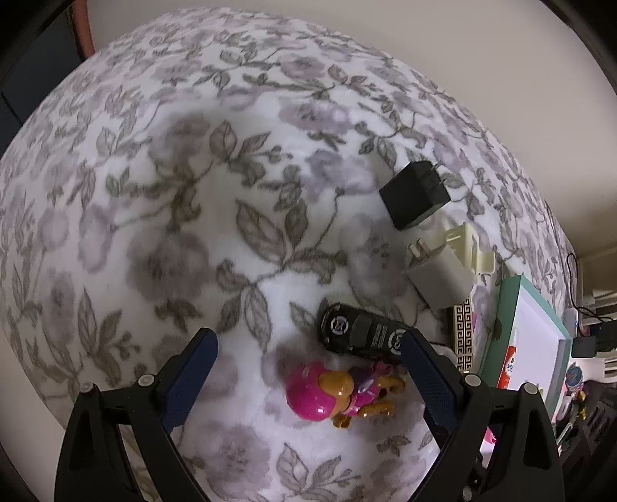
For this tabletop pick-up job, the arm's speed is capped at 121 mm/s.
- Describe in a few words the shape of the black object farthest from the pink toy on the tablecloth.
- Roughly a cube
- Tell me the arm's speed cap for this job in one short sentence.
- The arm's speed is capped at 121 mm/s.
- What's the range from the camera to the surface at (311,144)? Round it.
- 20 cm
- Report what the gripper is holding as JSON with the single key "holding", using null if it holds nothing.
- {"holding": null}
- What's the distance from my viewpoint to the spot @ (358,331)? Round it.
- 15 cm
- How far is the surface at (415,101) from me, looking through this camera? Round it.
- 25 cm
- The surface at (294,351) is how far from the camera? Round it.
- 16 cm
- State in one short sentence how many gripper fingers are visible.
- Two gripper fingers are visible.
